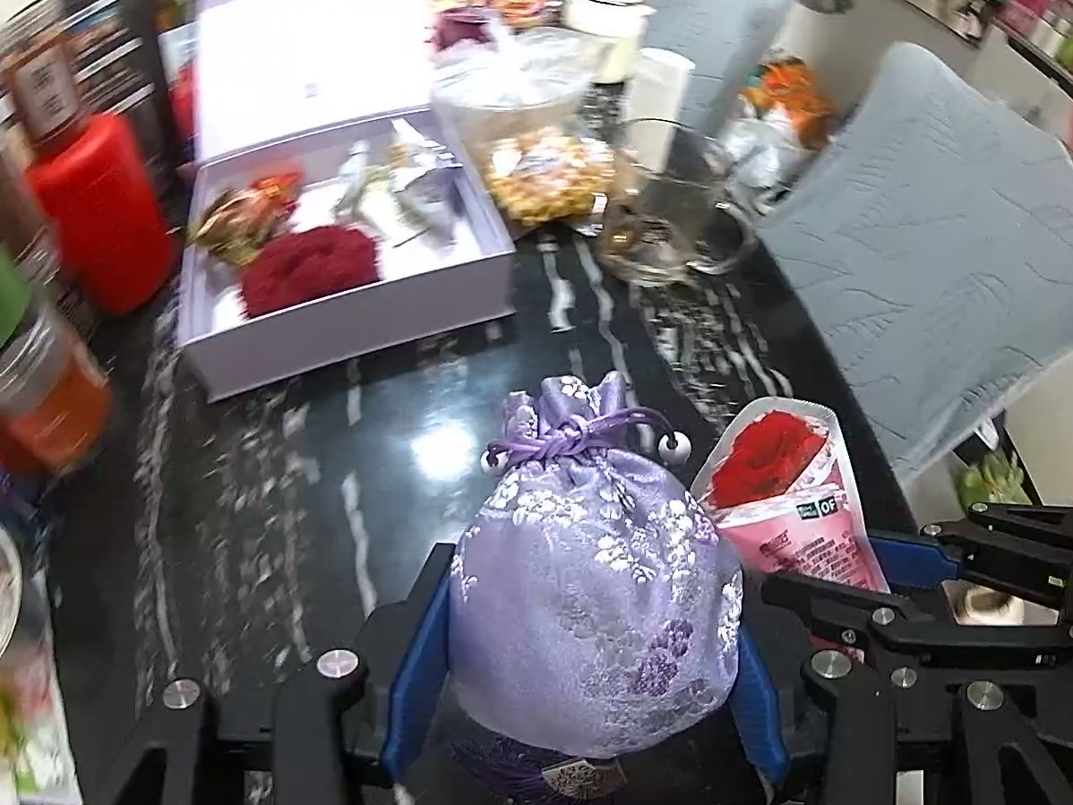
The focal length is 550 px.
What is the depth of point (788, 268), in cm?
67.9
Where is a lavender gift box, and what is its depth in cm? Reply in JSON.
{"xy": [309, 16], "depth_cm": 38.2}
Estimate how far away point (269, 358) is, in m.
0.315
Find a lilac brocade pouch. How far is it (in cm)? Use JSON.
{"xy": [597, 590], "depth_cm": 8.8}
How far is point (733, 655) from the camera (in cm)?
8.8
